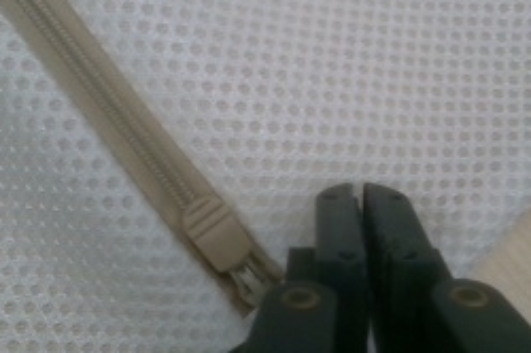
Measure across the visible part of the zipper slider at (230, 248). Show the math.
Real span: about 1.0 cm
Endpoints: (210, 264), (249, 234)
Apparent span = sqrt((249 - 210)^2 + (264 - 234)^2) = 49 px
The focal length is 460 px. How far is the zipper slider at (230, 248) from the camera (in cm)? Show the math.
Distance = focal length * real span / apparent span = 460 * 1.0 / 49 = 9.4 cm
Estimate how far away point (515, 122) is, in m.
0.114
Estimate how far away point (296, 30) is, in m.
0.104
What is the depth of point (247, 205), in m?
0.100
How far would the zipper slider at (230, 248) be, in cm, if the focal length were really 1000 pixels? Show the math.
Distance = focal length * real span / apparent span = 1000 * 1.0 / 49 = 20.4 cm
